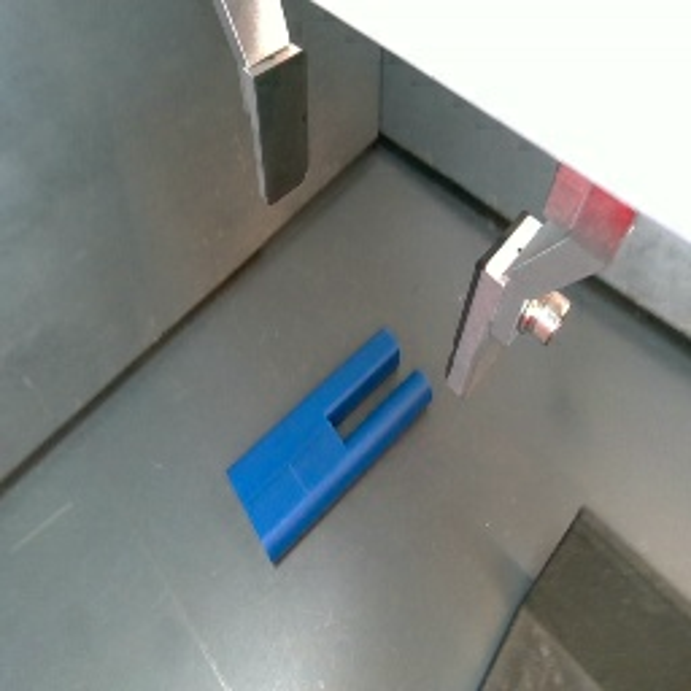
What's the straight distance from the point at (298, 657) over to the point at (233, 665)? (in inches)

1.1 in.

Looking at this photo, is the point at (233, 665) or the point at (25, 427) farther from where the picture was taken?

The point at (25, 427).

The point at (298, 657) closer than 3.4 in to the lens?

No.

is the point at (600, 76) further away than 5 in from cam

No.

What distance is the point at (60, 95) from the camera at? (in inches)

8.4 in.

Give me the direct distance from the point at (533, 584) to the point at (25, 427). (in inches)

9.7 in.

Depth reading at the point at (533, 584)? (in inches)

6.8 in.

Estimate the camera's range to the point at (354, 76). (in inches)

11.9 in.

